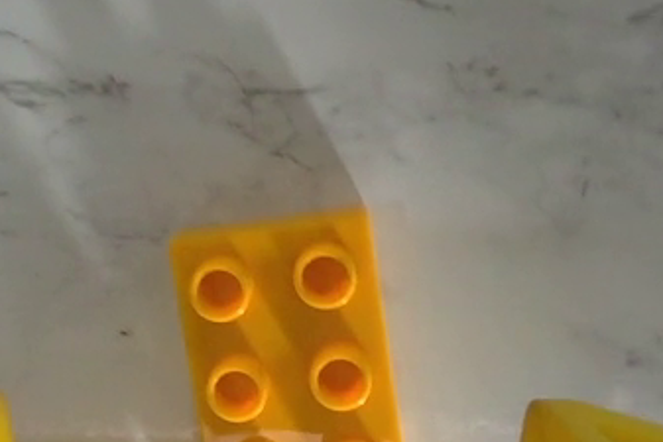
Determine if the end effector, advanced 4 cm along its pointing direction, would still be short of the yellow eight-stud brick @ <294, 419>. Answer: no
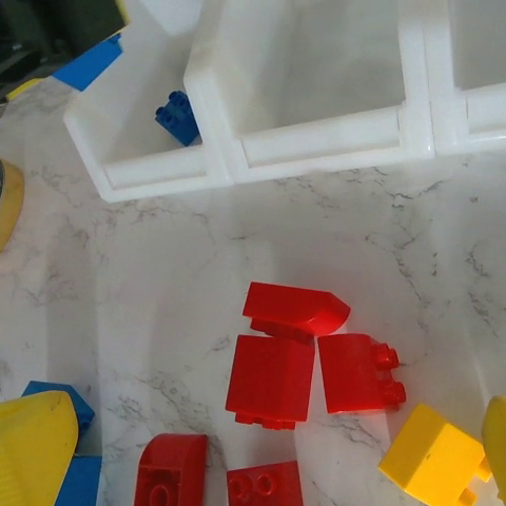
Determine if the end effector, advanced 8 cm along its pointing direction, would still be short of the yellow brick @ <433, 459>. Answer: no
